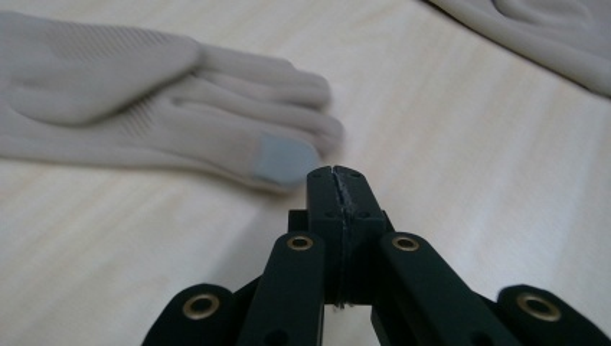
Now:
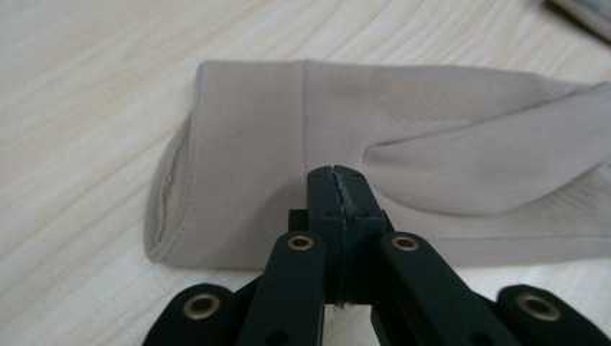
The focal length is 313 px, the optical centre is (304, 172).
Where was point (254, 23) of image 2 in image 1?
out of view
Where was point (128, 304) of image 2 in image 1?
[14, 188]
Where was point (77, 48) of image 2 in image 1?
out of view
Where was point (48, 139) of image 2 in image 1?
out of view
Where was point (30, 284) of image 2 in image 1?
out of view
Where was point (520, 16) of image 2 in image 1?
out of view
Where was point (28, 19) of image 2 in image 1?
out of view
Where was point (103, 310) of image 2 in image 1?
out of view
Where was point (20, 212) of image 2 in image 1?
out of view
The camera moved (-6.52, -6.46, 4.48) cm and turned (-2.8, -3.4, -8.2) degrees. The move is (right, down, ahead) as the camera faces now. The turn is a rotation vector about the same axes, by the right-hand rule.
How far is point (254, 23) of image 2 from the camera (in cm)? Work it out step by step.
Same point in image 1: out of view, so can't triangulate
Estimated depth ≈ 16.4 cm
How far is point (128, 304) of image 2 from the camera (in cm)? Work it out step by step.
Same point in image 1: (14, 188)
Lens distortion: small
With the camera's turn undone = (14, 188) rotated by (2.8, 3.4, 8.2) degrees = (48, 134)
Shift in y = 134 - 304 = -170 px
Pixels from centre = 134 - 172 = -38 px
Depth = (focal length * move down - pixels from centre * move ahead) / shift = (313 * (-6.46) - (-38) * 4.48) / (-170) = (-2021.98 - (-170.24)) / (-170) = -1851.74 / (-170) = 10.9 cm
